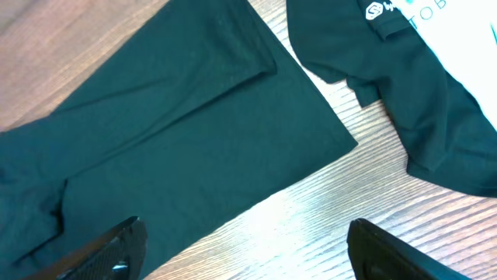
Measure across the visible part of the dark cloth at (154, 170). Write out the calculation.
Physical size: about 30.5 cm
Opposite edges: (95, 72), (196, 239)
Apparent size = sqrt((196 - 95)^2 + (239 - 72)^2) = 195 px
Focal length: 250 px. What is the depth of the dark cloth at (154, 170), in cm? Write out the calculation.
Distance = focal length * physical size / apparent size = 250 * 30.5 / 195 = 39.1 cm
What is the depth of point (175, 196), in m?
0.367
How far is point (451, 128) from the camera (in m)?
0.266
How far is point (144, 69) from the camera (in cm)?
37.8
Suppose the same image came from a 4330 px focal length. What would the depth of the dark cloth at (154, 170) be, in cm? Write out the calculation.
Distance = focal length * physical size / apparent size = 4330 * 30.5 / 195 = 677.3 cm
